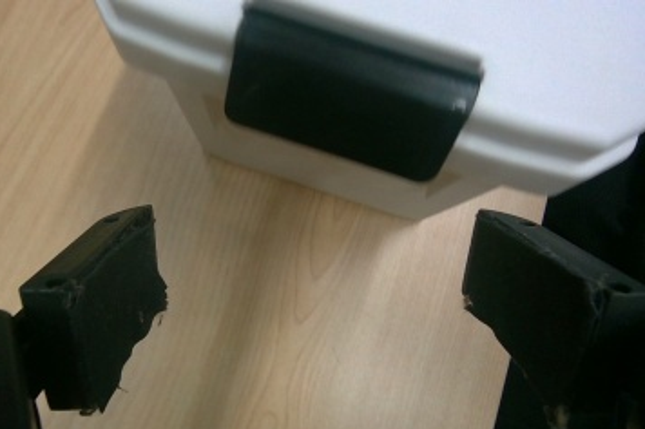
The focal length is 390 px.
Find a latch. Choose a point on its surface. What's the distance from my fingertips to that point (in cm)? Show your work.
Where the fingertips would meet: at (309, 243), depth ≈ 11.4 cm
Latch: at (350, 96), depth ≈ 11.0 cm
Forward = object depth - fingertip depth = 11.0 - 11.4 = -0.4 cm
Right of the fingertips ≈ 1.1 cm
Down from the fingertips ≈ -4.1 cm
Total distance = sqrt(forward^2 + right^2 + down^2) = sqrt((-0.4)^2 + 1.1^2 + (-4.1)^2) = 4.3 cm
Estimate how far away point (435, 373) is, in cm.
23.0
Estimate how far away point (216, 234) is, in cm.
24.7
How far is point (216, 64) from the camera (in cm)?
12.2
